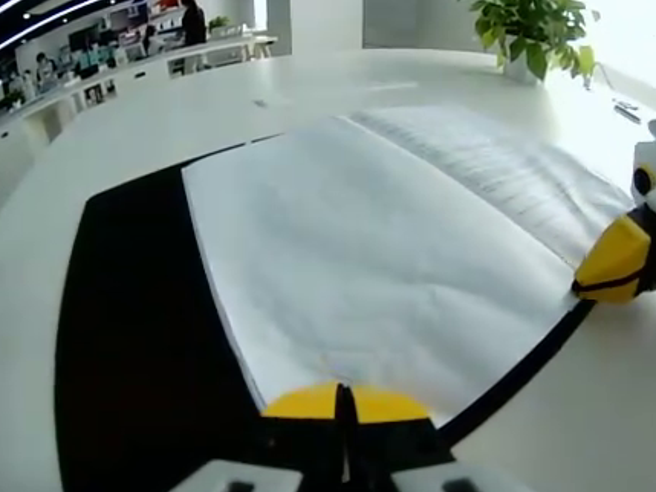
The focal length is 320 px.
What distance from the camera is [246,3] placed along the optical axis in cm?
499.3

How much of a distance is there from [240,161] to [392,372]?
0.233m

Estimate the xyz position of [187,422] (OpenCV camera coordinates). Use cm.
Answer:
(-6.0, 7.4, 11.1)

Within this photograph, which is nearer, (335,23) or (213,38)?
(335,23)

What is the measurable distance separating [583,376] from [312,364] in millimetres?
132

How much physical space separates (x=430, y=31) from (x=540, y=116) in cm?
287.2

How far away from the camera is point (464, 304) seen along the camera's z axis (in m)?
0.147

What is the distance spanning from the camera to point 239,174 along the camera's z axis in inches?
10.39

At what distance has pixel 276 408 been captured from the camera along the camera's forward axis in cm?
8.8

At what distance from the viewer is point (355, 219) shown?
20.5 centimetres

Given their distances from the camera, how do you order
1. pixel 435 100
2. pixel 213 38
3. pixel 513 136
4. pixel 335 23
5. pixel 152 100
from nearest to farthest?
pixel 513 136 → pixel 435 100 → pixel 152 100 → pixel 335 23 → pixel 213 38

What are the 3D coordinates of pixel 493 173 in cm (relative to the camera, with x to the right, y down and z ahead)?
(13.6, -6.0, 23.7)

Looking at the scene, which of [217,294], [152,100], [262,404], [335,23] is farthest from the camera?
[335,23]

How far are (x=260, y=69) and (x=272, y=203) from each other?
0.665 meters

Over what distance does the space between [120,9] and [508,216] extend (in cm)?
521.6

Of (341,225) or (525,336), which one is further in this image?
(341,225)

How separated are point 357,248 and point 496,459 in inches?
5.21

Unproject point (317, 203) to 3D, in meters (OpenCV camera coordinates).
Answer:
(-0.007, -0.029, 0.222)

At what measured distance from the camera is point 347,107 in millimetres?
407

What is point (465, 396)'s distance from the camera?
0.112 metres

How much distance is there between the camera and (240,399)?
0.121 m

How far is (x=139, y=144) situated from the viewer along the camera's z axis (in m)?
0.366
